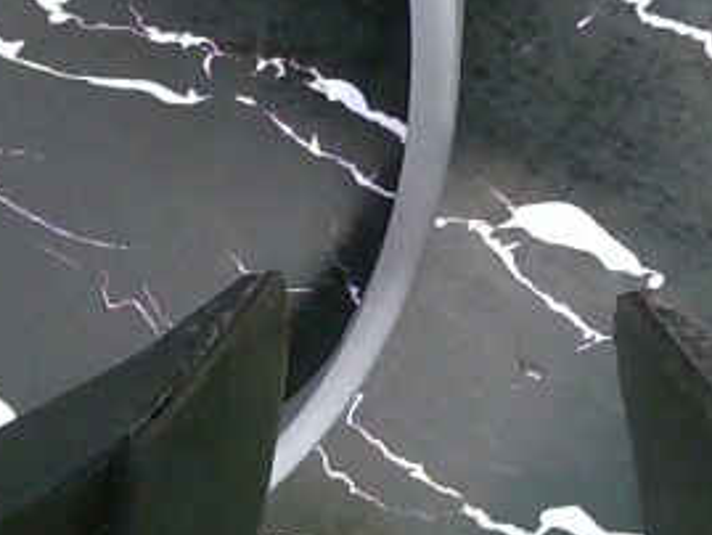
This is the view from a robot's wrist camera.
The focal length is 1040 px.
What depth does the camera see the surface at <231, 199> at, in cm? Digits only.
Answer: 18.4
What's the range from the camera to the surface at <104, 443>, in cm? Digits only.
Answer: 8.9
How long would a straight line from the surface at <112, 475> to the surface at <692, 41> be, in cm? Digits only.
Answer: 11.8
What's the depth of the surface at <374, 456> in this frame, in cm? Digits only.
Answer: 21.4
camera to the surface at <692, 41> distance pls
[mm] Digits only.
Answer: 160
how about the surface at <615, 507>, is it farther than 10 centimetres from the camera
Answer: yes
